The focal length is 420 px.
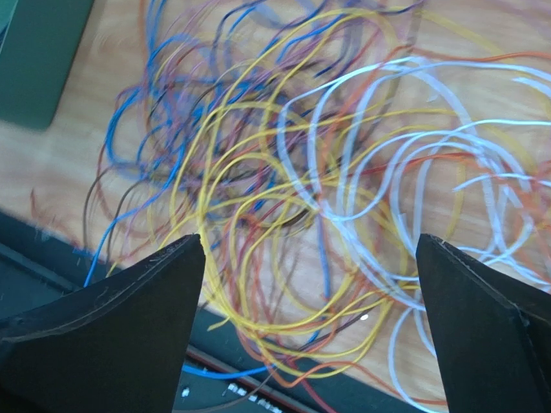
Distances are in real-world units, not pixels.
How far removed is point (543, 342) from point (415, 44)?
24.7 cm

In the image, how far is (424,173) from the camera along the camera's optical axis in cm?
25.7

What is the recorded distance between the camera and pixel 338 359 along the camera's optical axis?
266 mm

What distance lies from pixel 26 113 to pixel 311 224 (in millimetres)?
251

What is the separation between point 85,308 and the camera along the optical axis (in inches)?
3.43

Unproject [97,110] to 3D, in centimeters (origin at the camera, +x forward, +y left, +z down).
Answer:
(35.9, 14.8, -8.1)

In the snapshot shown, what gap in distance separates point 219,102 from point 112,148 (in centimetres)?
10.2

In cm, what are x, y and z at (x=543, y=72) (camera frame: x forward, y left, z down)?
(23.7, -16.4, -8.2)

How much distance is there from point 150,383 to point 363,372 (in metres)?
0.187

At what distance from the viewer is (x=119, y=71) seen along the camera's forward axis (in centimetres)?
35.4

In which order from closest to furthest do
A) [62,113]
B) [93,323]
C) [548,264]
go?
[93,323] < [548,264] < [62,113]

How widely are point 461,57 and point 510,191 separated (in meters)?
0.092

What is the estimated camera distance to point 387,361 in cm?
25.5

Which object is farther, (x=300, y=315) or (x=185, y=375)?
(x=185, y=375)

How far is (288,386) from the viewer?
0.277m

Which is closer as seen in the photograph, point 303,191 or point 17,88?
point 303,191

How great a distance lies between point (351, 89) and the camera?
0.914 feet

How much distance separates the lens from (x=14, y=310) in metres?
0.368

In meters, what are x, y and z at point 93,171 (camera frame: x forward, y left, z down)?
(0.354, 0.149, -0.029)

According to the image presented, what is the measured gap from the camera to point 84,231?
351mm

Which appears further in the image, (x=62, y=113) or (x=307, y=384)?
(x=62, y=113)

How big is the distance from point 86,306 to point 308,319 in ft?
0.665

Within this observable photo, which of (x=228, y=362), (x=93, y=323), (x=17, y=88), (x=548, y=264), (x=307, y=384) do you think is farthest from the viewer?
(x=17, y=88)
